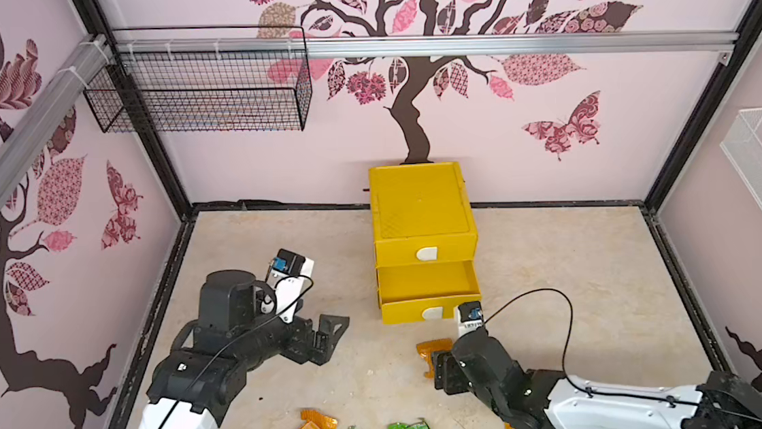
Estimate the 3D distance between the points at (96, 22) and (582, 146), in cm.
102.4
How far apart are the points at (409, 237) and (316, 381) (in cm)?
33.5
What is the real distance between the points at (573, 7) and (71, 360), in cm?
109.9
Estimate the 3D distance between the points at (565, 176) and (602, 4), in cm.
40.1
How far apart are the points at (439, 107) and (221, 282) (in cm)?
69.1
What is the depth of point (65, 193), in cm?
83.8
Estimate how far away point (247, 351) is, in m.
0.601
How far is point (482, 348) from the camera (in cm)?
66.6
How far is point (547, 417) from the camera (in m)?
0.618
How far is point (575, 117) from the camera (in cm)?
110.7
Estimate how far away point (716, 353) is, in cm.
102.6
